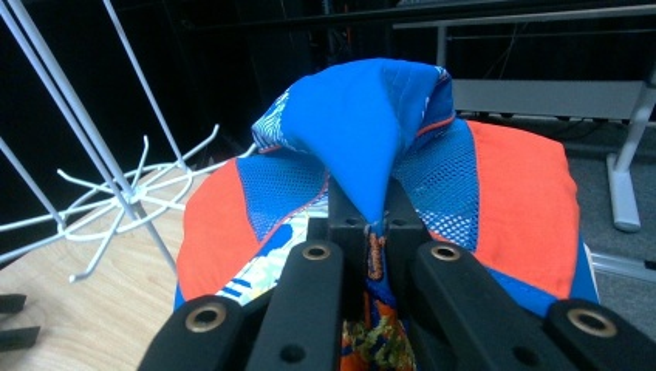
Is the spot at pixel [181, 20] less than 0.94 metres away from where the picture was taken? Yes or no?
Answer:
no
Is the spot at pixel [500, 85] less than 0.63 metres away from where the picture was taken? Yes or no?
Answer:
no
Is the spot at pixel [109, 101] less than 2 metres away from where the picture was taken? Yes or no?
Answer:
yes
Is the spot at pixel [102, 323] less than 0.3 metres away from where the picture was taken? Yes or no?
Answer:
no
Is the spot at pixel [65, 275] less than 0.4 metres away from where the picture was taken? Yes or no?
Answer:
no
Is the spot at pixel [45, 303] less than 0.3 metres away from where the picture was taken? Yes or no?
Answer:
no
